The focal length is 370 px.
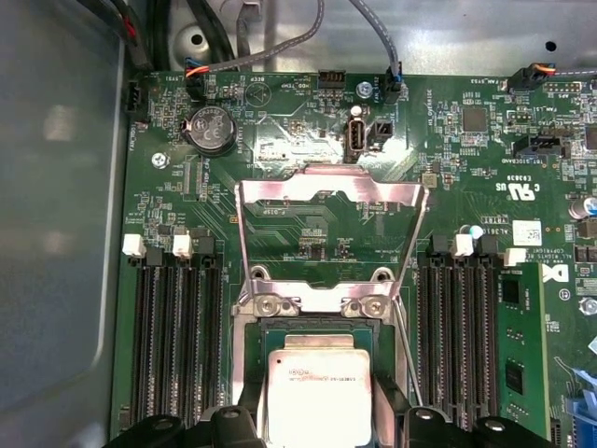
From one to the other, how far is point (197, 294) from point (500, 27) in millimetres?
204

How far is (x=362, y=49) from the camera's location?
0.19m

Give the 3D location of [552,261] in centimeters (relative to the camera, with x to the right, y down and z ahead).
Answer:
(11.5, 1.5, 16.6)

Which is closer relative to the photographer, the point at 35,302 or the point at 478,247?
the point at 35,302

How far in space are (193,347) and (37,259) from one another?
7.1cm

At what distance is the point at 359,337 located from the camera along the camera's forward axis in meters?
0.15

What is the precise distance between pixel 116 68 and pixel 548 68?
0.19 m

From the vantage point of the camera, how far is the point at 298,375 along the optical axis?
0.481ft

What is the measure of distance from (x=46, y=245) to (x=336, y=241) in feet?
0.36

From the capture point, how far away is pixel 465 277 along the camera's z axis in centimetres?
16.0

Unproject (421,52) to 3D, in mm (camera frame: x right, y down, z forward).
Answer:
(63, -91, 189)

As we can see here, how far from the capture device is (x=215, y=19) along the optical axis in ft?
0.62

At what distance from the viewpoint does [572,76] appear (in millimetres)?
175

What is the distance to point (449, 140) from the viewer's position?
17.1cm

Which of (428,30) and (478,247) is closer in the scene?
(478,247)

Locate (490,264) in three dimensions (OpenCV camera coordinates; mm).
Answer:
(82, 16, 156)

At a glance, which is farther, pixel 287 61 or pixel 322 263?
pixel 287 61

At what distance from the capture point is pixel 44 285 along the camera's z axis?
121mm

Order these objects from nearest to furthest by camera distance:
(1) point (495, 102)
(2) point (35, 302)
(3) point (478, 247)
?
1. (2) point (35, 302)
2. (3) point (478, 247)
3. (1) point (495, 102)

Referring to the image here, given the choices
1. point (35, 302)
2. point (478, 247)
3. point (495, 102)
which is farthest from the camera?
point (495, 102)

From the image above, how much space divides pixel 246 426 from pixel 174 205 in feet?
0.34

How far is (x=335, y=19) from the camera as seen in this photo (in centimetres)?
19.1
